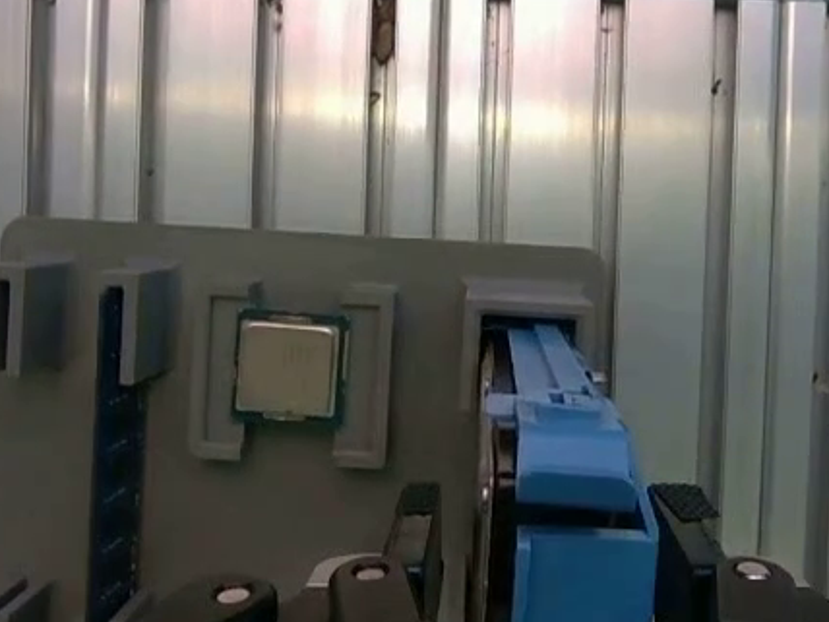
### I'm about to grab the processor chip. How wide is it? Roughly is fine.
34 millimetres.

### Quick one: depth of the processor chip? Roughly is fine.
248 millimetres.

